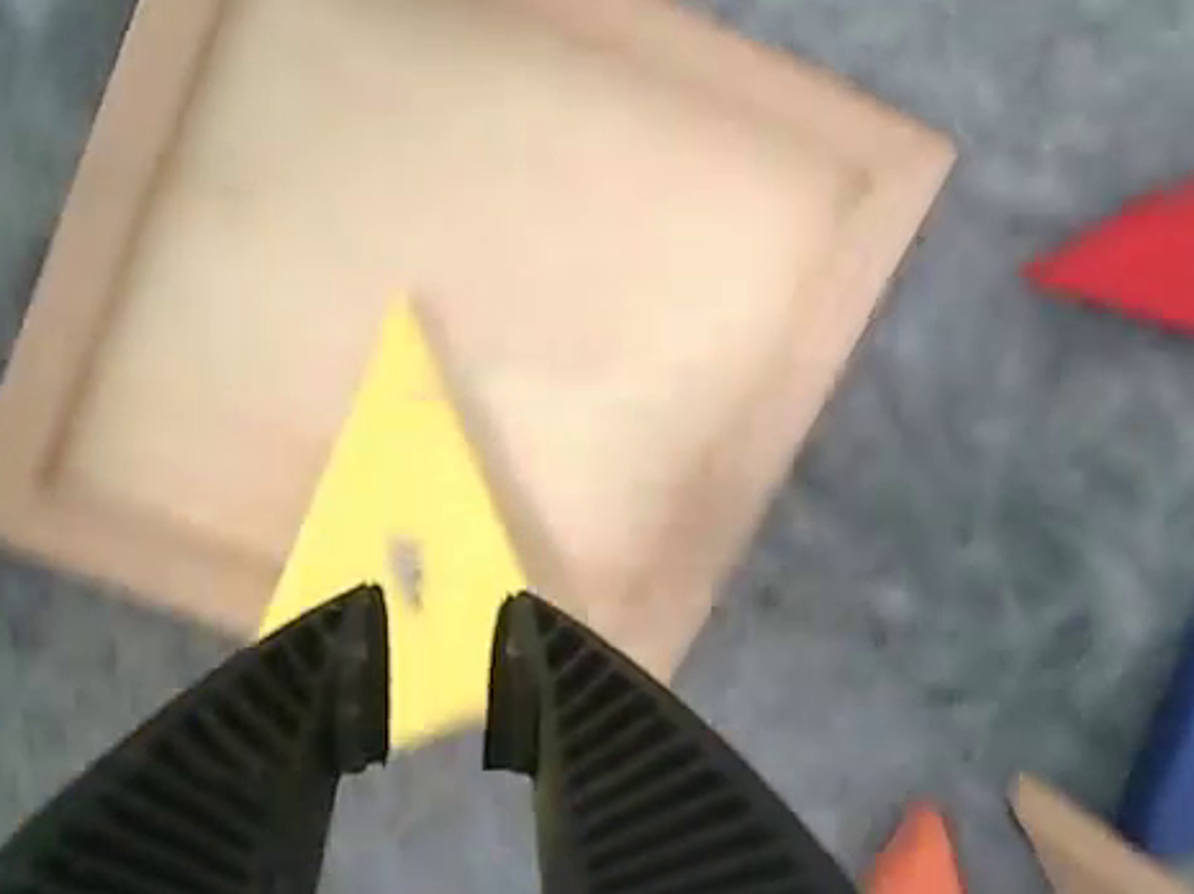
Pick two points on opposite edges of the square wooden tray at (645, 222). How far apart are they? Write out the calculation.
Actual span ≈ 12.0 cm
Edges: (82, 157), (804, 433)
Apparent span = √((804 − 82)² + (433 − 157)²) = 773 px
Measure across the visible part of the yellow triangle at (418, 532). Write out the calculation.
Actual span ≈ 3.8 cm
Edges: (314, 490), (521, 575)
Apparent span = √((521 − 314)² + (575 − 490)²) = 224 px
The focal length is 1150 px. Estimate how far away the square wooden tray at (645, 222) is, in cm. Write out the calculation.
Distance from the camera = focal length × actual span / apparent span = 1150 × 12.0 / 773 = 17.9 cm
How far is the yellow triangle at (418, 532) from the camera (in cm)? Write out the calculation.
Distance from the camera = focal length × actual span / apparent span = 1150 × 3.8 / 224 = 19.5 cm
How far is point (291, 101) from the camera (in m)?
0.177
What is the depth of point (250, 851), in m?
0.088
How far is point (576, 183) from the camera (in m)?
0.184
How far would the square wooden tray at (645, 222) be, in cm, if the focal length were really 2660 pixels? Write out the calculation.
Distance from the camera = focal length × actual span / apparent span = 2660 × 12.0 / 773 = 41.3 cm
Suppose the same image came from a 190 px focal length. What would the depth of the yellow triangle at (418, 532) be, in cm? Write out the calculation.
Distance from the camera = focal length × actual span / apparent span = 190 × 3.8 / 224 = 3.2 cm
